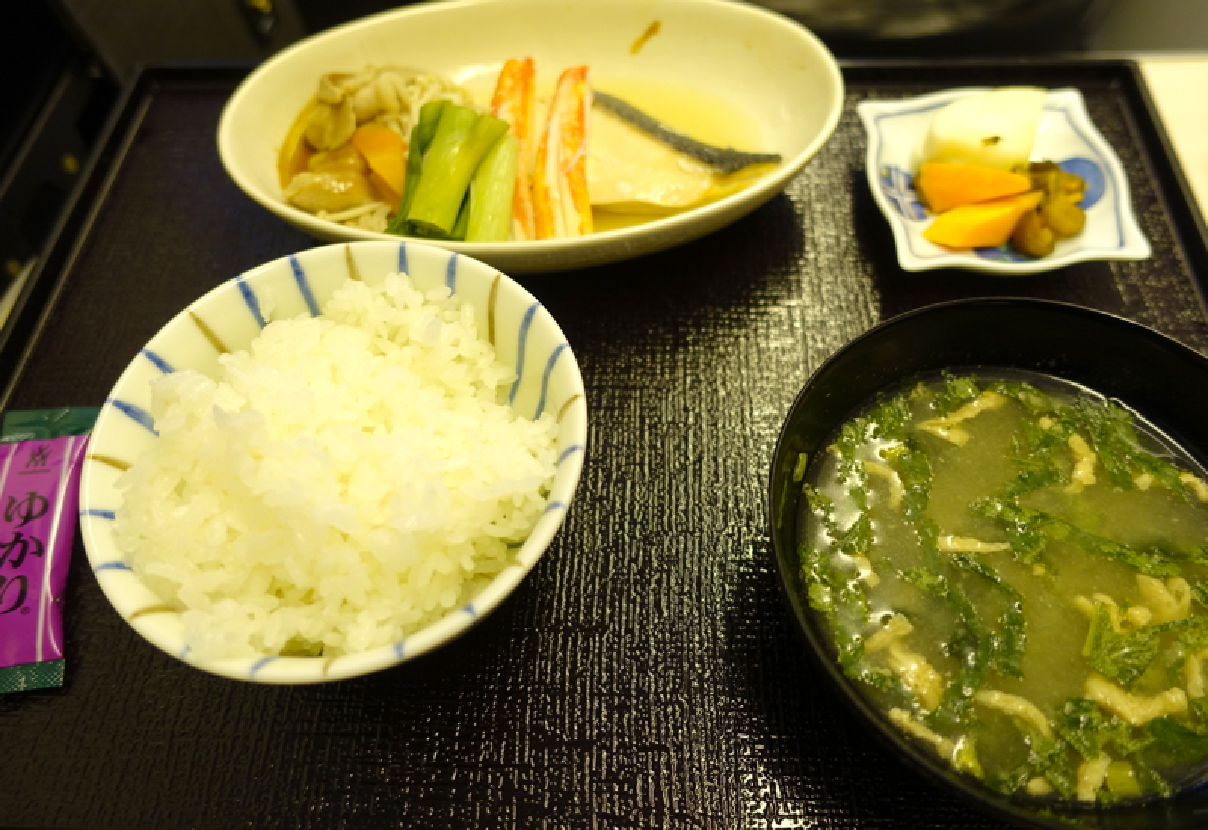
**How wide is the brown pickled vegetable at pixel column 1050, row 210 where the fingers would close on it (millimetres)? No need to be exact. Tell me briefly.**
I'd estimate 24 mm.

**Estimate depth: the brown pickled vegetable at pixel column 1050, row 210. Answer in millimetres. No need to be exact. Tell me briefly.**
I'd say 226 mm.

